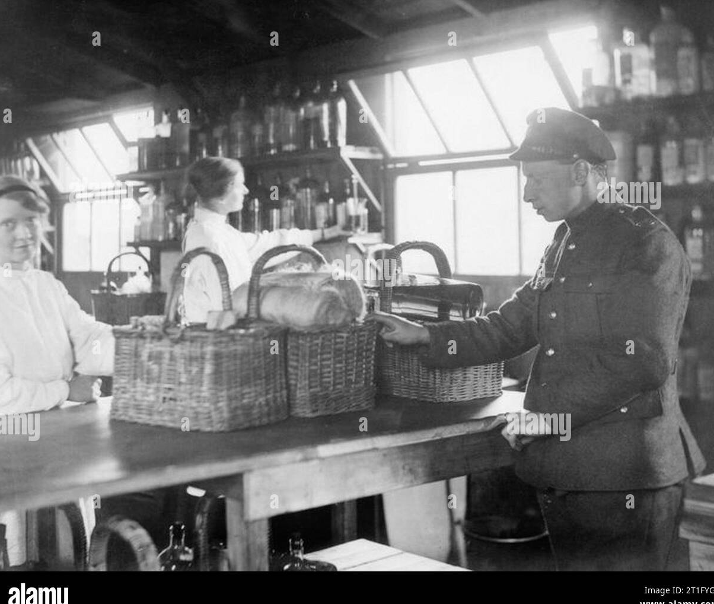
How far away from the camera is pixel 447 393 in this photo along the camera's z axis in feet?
7.64

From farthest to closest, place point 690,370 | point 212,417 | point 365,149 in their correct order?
1. point 365,149
2. point 690,370
3. point 212,417

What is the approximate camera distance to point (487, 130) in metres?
4.76

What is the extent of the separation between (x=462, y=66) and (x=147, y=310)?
2.55m

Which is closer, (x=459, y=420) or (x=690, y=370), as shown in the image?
(x=459, y=420)

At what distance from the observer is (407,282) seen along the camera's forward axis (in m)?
2.49

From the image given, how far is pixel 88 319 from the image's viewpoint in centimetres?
255

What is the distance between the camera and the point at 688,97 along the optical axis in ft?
11.2

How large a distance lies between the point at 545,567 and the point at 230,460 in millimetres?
2242

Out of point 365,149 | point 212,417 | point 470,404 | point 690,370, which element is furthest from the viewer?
point 365,149

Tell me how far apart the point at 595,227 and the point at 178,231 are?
4.41 m

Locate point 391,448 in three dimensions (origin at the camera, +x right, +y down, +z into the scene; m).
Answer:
(0.08, 0.33, 1.96)

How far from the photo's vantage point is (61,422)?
6.80 feet

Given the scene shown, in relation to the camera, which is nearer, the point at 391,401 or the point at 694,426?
the point at 391,401

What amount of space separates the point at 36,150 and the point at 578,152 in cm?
704

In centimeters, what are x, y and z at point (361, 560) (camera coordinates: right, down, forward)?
(1, 68, 230)

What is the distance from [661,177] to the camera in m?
3.63

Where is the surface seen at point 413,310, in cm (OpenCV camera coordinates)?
(16, 2, 240)

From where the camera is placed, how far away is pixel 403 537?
322 centimetres

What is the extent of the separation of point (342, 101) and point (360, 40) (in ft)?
1.19

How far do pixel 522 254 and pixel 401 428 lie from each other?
2.76 m

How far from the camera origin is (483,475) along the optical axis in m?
3.80
